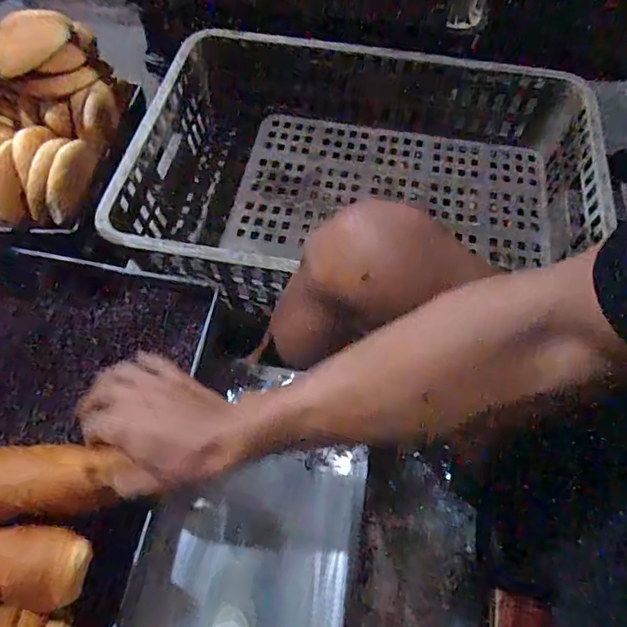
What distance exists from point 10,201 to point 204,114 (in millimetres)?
314

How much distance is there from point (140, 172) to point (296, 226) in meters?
0.229

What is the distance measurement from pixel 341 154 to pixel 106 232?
425mm

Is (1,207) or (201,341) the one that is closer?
(201,341)

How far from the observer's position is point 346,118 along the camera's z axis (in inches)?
33.04

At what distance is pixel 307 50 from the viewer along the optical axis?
74.6 cm

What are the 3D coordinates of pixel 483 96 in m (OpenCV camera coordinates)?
(0.269, -0.343, 0.746)

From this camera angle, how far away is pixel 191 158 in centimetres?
75.4

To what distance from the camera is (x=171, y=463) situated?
0.328m

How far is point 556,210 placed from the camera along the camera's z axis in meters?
0.718

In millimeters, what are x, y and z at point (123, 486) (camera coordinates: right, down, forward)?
(-143, 130, 373)

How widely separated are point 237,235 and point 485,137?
1.477ft

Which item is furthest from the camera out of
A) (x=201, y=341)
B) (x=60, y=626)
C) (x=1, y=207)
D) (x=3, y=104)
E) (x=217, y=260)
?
(x=3, y=104)

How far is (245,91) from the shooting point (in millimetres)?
793

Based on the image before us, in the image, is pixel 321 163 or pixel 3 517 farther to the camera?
pixel 321 163

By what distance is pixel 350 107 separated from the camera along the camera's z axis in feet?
2.698

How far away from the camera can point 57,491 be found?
0.365m

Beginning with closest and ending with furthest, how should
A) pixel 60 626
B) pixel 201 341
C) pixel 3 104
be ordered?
pixel 60 626 < pixel 201 341 < pixel 3 104

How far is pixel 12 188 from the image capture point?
69.5 centimetres

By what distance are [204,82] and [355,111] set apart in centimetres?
25.6

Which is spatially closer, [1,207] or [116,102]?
[1,207]

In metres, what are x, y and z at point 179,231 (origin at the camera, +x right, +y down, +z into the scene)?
(-0.197, -0.124, 0.716)

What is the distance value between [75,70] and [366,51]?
1.490 ft
